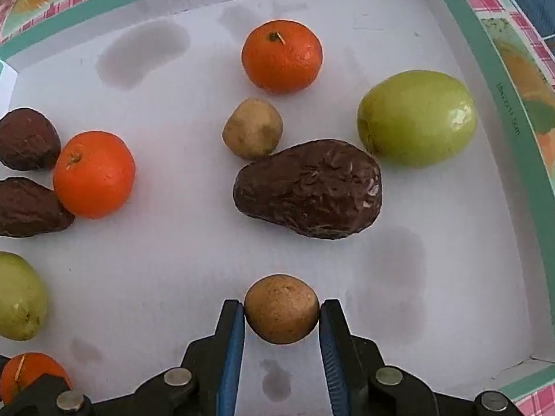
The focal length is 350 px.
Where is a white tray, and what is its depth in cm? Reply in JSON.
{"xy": [452, 261], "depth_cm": 13.8}
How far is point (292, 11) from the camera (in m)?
0.177
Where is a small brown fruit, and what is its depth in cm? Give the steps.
Pixel: (281, 309)
Edges: (267, 276), (297, 341)
Apparent size = sqrt((297 - 267)^2 + (341 - 276)^2) = 72 px
Actual size ≈ 2.6 cm
Depth = focal length * actual size / apparent size = 350 * 2.6 / 72 = 12.6 cm
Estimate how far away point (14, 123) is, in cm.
14.6
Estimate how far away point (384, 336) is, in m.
0.134
